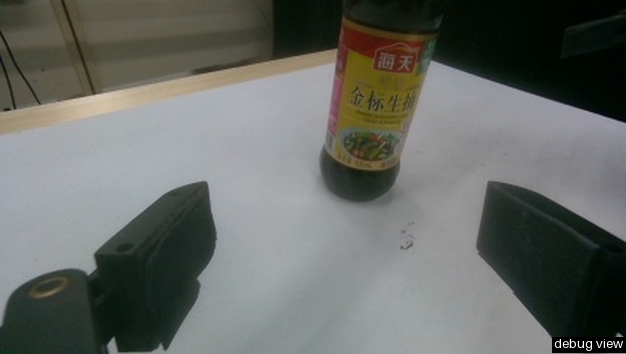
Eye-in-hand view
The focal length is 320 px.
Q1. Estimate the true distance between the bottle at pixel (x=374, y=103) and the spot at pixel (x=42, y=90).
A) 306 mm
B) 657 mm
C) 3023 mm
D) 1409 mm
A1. D

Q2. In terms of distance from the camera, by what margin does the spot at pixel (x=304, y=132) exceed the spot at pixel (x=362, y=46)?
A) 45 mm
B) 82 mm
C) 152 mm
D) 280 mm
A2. C

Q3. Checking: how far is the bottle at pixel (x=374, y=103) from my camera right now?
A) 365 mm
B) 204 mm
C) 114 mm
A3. B

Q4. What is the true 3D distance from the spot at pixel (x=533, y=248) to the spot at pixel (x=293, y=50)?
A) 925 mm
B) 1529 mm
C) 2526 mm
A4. B

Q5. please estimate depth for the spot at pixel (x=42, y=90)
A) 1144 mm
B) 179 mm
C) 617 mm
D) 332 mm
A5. A

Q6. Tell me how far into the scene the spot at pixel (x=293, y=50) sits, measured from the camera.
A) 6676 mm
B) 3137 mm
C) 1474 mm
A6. C

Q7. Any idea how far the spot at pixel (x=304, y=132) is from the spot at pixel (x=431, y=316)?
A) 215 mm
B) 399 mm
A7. A

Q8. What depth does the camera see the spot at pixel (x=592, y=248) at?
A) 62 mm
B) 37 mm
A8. A

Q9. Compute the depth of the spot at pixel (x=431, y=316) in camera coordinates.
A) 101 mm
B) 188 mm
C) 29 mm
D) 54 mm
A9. B

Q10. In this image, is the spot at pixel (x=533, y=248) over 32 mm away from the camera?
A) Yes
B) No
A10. A

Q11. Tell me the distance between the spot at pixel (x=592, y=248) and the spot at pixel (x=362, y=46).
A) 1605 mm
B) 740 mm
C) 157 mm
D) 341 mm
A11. C

